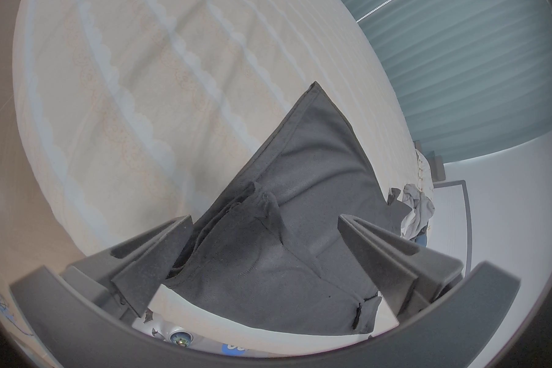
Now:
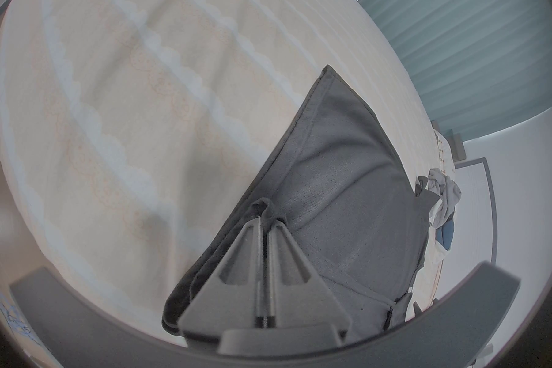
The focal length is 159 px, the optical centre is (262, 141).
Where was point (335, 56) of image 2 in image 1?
[324, 74]
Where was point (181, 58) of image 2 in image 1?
[201, 63]
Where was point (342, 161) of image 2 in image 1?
[317, 160]
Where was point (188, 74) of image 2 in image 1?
[206, 76]
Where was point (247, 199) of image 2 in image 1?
[241, 177]
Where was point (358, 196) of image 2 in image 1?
[329, 190]
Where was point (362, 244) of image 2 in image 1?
[331, 232]
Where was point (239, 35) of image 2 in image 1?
[247, 49]
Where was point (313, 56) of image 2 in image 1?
[304, 72]
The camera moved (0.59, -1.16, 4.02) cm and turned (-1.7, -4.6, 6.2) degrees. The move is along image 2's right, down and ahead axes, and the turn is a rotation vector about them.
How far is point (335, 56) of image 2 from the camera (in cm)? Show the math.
Match in image 1: (324, 74)
Lens distortion: too large to triangulate
Depth ≈ 23.6 cm
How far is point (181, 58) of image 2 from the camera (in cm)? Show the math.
Match in image 1: (201, 63)
Lens distortion: too large to triangulate
Depth ≈ 11.2 cm
